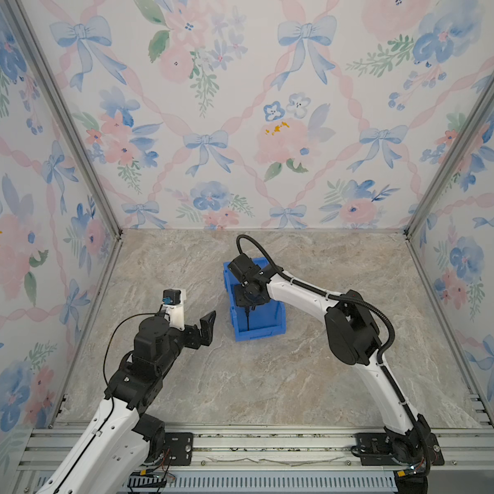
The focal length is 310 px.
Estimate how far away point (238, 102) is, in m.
0.891
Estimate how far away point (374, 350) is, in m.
0.626
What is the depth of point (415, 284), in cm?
107.0
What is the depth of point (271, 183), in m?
1.092
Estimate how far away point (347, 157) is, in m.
1.016
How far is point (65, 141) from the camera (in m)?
0.925
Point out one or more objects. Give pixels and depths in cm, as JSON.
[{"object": "aluminium base rail", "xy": [216, 448], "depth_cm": 76.9}]
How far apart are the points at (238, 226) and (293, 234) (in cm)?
22.3
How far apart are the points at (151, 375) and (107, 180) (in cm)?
77.0
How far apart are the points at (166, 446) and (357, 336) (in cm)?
53.7
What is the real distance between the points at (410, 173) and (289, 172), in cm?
41.6
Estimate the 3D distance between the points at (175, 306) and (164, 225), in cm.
66.0
